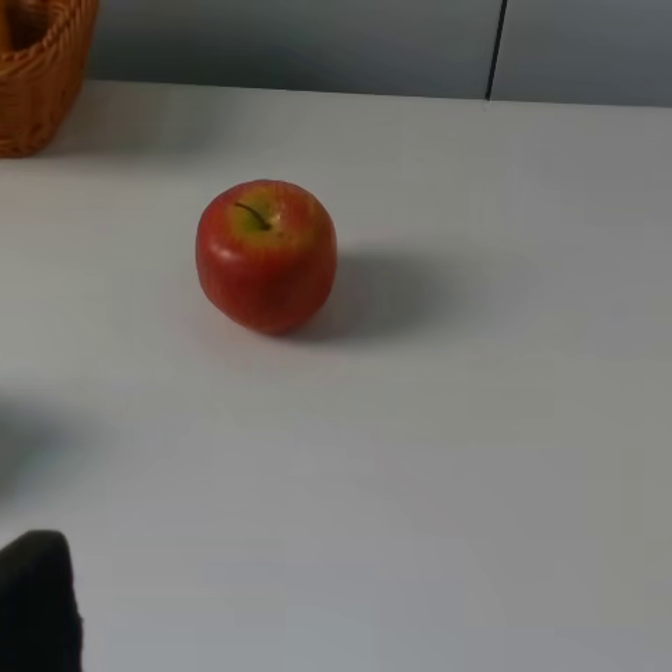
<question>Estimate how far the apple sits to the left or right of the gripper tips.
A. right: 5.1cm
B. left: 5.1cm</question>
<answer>B</answer>
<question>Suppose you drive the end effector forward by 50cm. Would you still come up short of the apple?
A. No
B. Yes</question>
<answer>A</answer>
